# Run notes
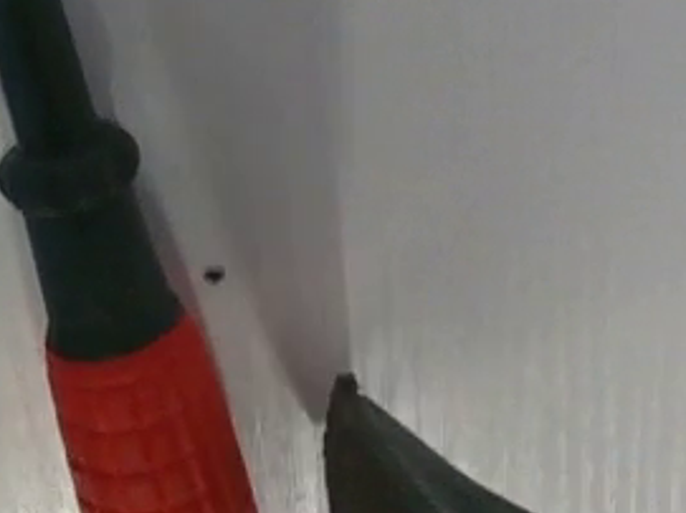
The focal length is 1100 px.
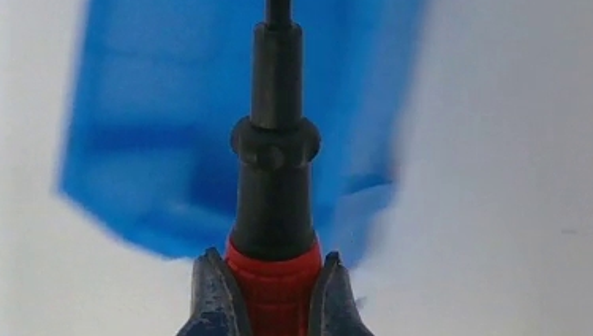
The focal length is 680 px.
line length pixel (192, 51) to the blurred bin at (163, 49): 0.028m
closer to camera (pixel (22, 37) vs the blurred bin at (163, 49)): the blurred bin at (163, 49)
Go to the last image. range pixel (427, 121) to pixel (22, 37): 0.309m
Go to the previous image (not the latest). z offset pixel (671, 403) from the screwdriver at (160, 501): 0.030m
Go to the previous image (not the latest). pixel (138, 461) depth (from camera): 0.134m
